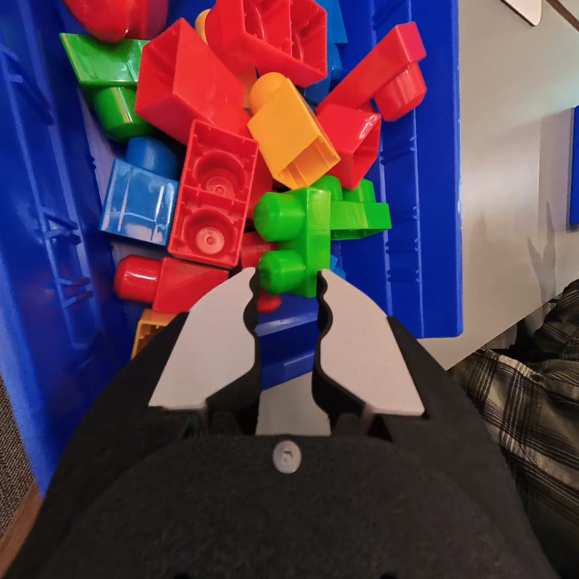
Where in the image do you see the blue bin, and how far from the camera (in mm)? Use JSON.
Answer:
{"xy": [438, 188], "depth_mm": 163}

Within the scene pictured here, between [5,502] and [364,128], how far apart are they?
1.209 m

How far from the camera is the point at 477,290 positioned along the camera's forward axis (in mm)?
389

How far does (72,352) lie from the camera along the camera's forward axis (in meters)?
0.083

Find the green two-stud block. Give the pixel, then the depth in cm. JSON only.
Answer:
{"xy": [300, 241], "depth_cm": 13.5}

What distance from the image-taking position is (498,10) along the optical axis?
364 mm

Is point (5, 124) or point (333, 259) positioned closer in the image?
point (5, 124)

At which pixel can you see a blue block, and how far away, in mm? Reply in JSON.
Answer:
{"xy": [137, 200], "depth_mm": 127}

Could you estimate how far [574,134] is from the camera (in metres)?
0.565

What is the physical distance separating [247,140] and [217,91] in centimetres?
2.5

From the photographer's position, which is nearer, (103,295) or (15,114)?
(15,114)

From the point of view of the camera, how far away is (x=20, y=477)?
69.1cm

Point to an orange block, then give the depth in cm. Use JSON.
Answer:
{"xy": [291, 137], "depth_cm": 12.0}

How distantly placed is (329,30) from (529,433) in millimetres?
595

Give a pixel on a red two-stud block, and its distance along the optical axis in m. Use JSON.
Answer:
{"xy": [213, 194], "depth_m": 0.114}

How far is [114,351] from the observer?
12.1cm

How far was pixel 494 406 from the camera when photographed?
1.417 ft

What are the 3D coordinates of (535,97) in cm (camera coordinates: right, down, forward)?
(45.4, -35.5, 44.9)

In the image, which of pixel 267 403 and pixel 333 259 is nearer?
pixel 333 259

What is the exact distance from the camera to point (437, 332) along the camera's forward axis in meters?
0.180

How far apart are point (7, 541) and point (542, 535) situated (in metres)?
0.584

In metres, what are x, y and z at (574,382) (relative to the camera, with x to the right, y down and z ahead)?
(0.515, 0.167, 0.438)
